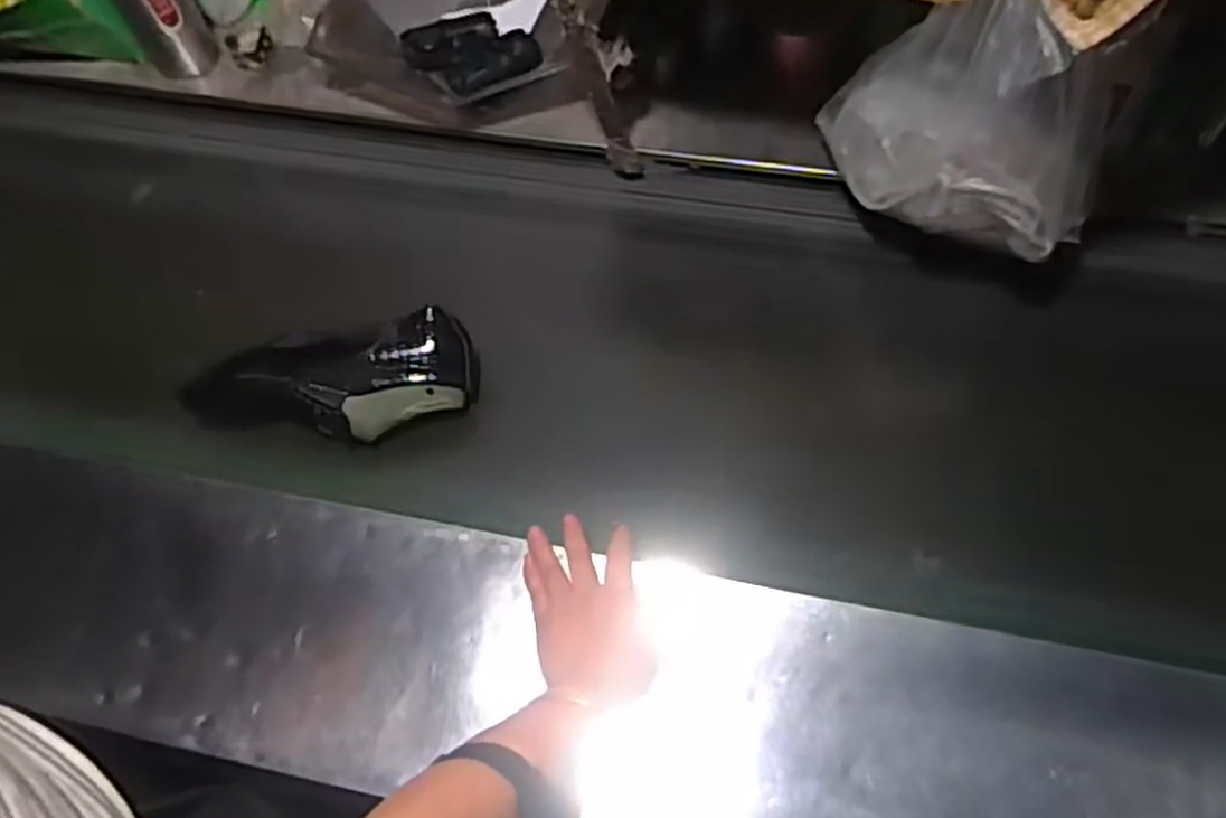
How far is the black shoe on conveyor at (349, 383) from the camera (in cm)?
79.1
